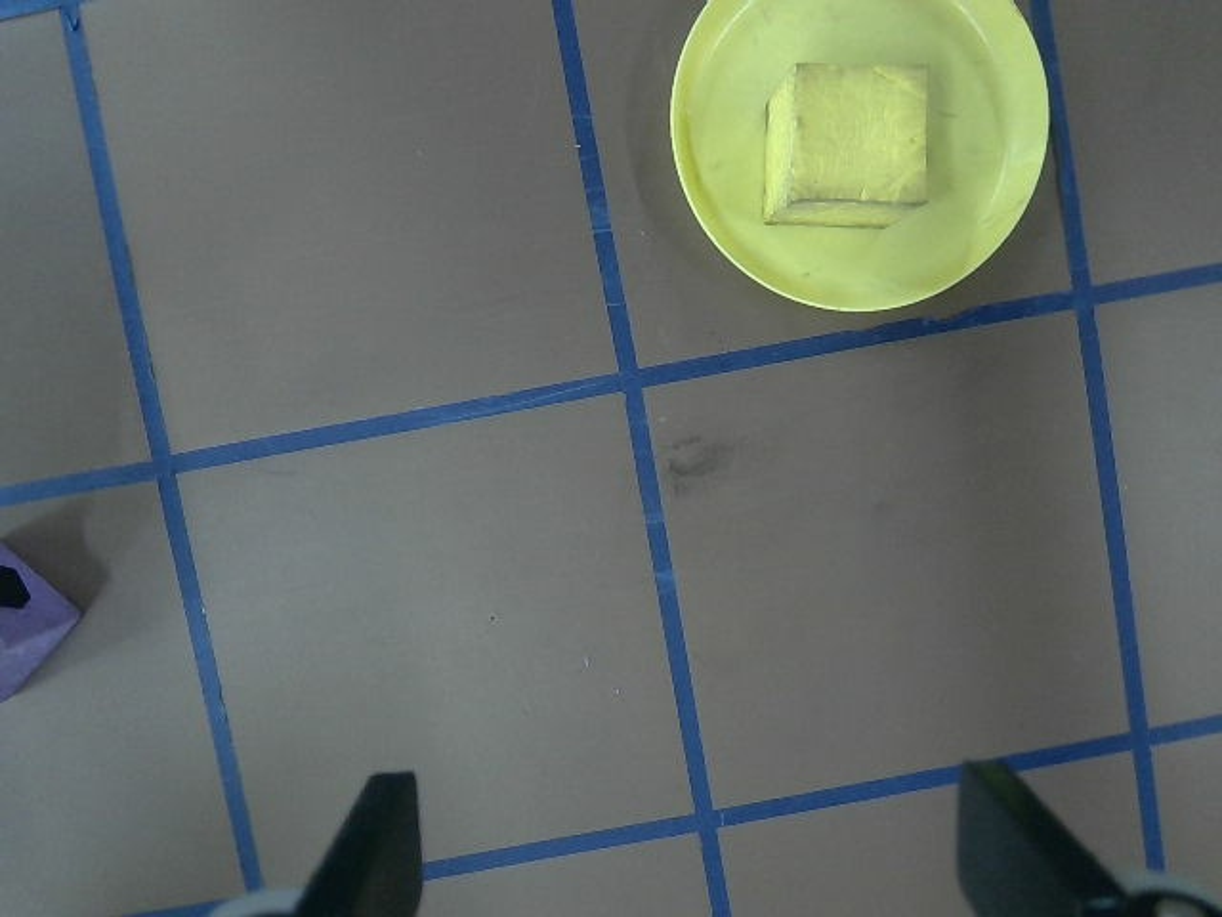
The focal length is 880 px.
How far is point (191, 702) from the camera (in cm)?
46.6
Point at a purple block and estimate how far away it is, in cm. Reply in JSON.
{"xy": [35, 616], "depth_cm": 43.7}
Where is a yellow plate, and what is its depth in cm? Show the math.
Pixel: (978, 52)
Endpoints: (674, 155), (1043, 155)
Apparent size = 1043 - 674 = 369 px
Real size ≈ 18.3 cm
Distance = focal length · real size / apparent size = 880 · 18.3 / 369 = 43.6 cm
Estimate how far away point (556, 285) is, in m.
0.45
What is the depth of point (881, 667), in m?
0.47
